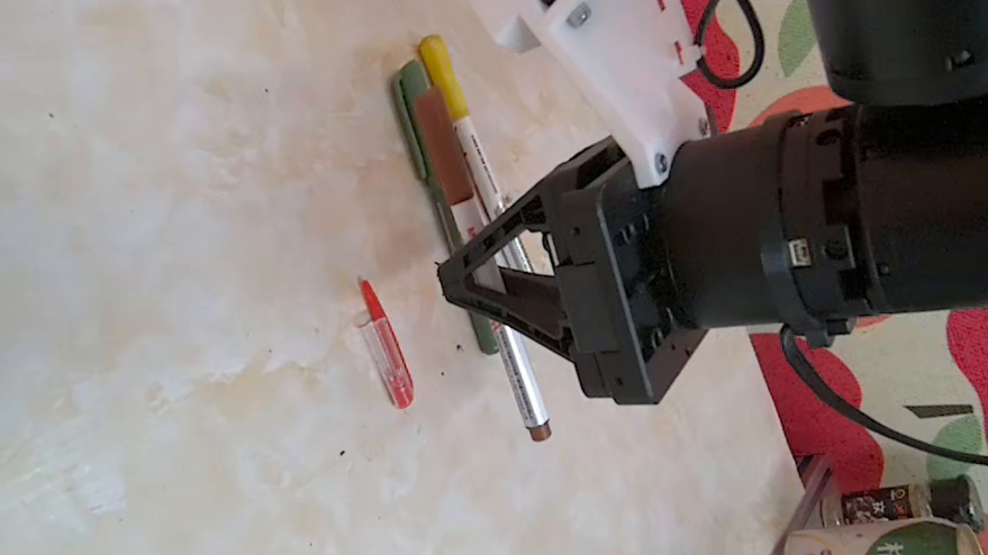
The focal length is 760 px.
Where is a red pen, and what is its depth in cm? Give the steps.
Position in the image: (382, 343)
Edges: (360, 288), (408, 406)
Span in pixels = √((408 - 360)² + (406 - 288)²) = 127 px
Actual span ≈ 5.1 cm
Distance = focal length · actual span / span in pixels = 760 · 5.1 / 127 = 30.5 cm
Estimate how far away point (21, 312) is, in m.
0.223
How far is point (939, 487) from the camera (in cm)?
58.6
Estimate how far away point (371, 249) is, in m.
0.333
